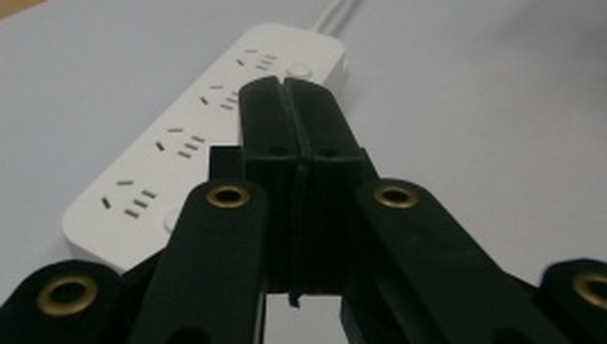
Tell me if the surface at column 167, row 83 is nearer to the camera than 100 mm. True or false?
Answer: false
What's the z-distance of the surface at column 273, row 192 from the camera? I need it in millimeters.
Answer: 87 mm, roughly.
Which one is closer up, the surface at column 271, row 306 or the surface at column 301, row 112?
Answer: That would be the surface at column 301, row 112.
Does the surface at column 464, row 117 lie beyond 500 mm of the camera? True or false?
Answer: false
Give the 3D distance separating the surface at column 271, row 306 and the surface at column 167, row 83. I need it in millimeters.
Answer: Straight line: 186 mm.
Depth of the surface at column 524, row 187 from the viewer? I need it in millimeters.
Answer: 283 mm or so.
